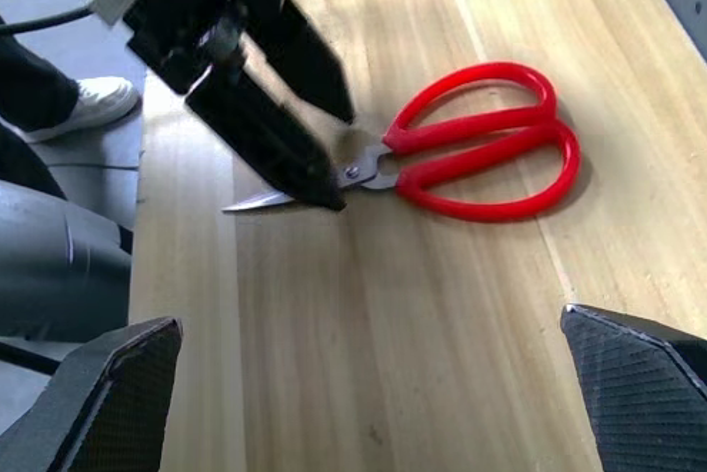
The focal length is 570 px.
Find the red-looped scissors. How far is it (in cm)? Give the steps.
Pixel: (534, 126)
Opposite edges: (396, 117), (579, 165)
Size in the image = √((579 - 396)² + (165 - 117)²) = 189 px
Actual size ≈ 8.8 cm
Depth = focal length × actual size / size in the image = 570 × 8.8 / 189 = 26.5 cm
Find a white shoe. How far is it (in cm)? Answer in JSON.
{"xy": [106, 100], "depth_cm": 131.4}
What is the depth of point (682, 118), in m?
0.257
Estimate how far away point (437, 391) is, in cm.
21.9
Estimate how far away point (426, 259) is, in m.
0.246
